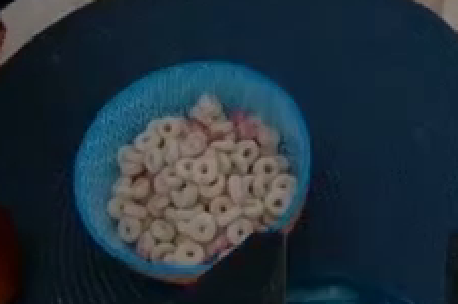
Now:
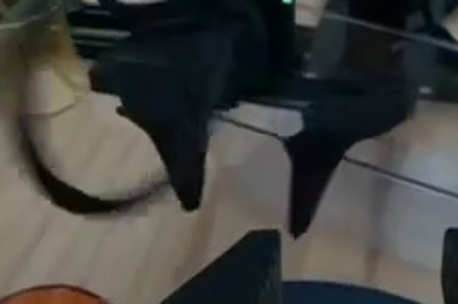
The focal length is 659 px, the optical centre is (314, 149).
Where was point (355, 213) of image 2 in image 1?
out of view
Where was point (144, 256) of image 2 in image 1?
out of view
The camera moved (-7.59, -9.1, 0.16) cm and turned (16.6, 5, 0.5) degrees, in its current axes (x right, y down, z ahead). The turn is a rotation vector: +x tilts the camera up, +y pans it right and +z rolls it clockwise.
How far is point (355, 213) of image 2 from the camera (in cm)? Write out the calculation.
Same point in image 1: out of view, so can't triangulate
Depth: about 53.2 cm
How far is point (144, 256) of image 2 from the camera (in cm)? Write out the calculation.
Same point in image 1: out of view, so can't triangulate
Depth: about 50.4 cm
